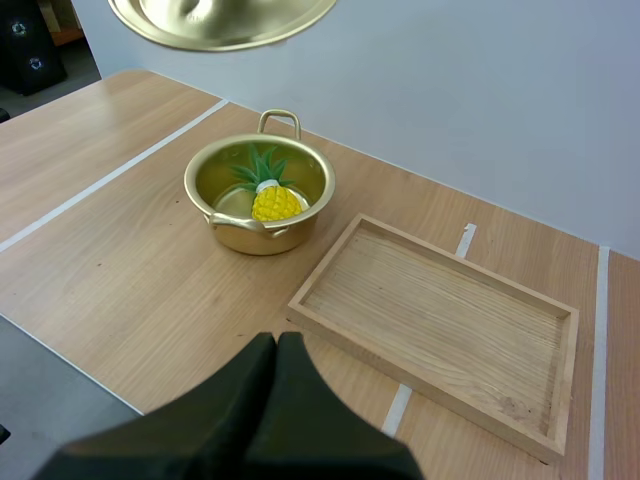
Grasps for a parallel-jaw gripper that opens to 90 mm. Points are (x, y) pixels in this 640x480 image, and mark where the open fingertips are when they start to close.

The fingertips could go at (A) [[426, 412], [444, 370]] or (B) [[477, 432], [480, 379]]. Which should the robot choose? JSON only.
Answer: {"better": "A", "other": "off_balance"}

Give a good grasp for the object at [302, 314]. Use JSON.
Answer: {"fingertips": [[403, 390], [415, 362]]}

